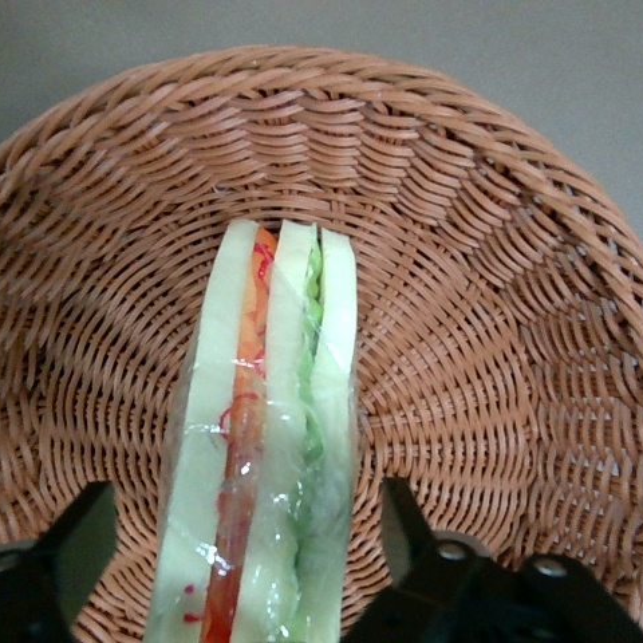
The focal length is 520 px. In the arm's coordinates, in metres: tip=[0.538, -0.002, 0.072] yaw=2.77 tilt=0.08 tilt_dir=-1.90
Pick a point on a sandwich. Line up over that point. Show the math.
Sandwich: at (271, 429)
Spot straight below the gripper: (282, 494)
Offset right in the picture ≈ -0.001 m
Offset up in the picture ≈ 0.027 m
Picture right, in the arm's axes = (cos(yaw), sin(yaw)) = (cos(2.77), sin(2.77)) = (-0.932, 0.363)
Picture up, in the arm's axes = (-sin(yaw), cos(yaw)) = (-0.363, -0.932)
Move = offset right × picture right + offset up × picture up = -0.001 × (-0.932, 0.363) + 0.027 × (-0.363, -0.932) = (-0.009, -0.026) m
Goal = tip + move = (0.538, -0.002) + (-0.009, -0.026) = (0.529, -0.028) m
Length of the move = √((-0.009)² + (-0.026)²) = 0.028 m
Lined up to begin with (within 0.02 m)? 0.028 ≥ 0.02, so no
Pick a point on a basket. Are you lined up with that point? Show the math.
Basket: at (504, 335)
Spot straight below the gripper: (282, 494)
Offset right in the picture ≈ 0.088 m
Offset up in the picture ≈ 0.043 m
Picture right, in the arm's axes = (cos(yaw), sin(yaw)) = (cos(2.77), sin(2.77)) = (-0.932, 0.363)
Picture up, in the arm's axes = (-sin(yaw), cos(yaw)) = (-0.363, -0.932)
Move = offset right × picture right + offset up × picture up = 0.088 × (-0.932, 0.363) + 0.043 × (-0.363, -0.932) = (-0.098, -0.008) m
Goal = tip + move = (0.538, -0.002) + (-0.098, -0.008) = (0.440, -0.010) m
Length of the move = √((-0.098)² + (-0.008)²) = 0.098 m
Lined up (within 0.02 m)? 0.098 ≥ 0.02, so no
